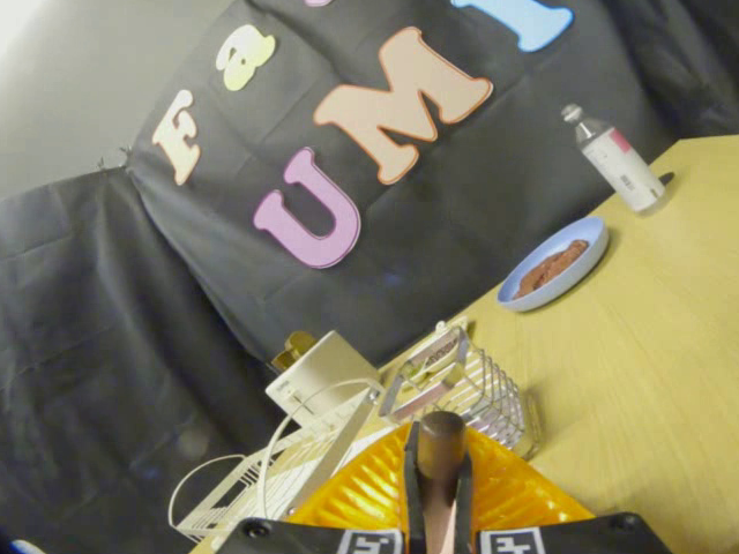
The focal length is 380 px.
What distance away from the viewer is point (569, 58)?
576 millimetres

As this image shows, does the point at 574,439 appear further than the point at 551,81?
No

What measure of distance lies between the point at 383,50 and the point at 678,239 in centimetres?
81.9

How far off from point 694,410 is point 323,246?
3.170ft

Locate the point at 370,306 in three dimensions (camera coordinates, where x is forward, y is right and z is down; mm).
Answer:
(1034, 0, 92)

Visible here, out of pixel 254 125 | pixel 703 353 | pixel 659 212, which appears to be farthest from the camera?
pixel 254 125

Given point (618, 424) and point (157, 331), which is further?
point (157, 331)

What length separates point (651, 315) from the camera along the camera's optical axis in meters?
0.25

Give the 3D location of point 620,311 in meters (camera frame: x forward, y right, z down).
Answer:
(0.300, 0.235, 0.037)

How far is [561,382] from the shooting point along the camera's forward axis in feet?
0.94

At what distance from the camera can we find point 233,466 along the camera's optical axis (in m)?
0.90

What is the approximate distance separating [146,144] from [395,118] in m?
1.05

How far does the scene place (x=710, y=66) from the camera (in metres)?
0.40

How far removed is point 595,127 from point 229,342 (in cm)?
116.4

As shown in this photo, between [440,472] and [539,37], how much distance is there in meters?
0.88

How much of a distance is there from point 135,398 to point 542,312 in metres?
1.08

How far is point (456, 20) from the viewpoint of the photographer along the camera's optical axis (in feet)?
2.20

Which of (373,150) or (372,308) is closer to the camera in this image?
(373,150)

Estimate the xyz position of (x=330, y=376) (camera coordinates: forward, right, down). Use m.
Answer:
(0.648, -0.073, 0.201)

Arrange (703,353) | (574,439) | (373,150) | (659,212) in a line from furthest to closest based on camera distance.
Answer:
(373,150)
(659,212)
(574,439)
(703,353)

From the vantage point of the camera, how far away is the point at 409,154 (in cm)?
84.6

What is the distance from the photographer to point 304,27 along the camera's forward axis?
0.83 m

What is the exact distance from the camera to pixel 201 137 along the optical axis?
1.10m
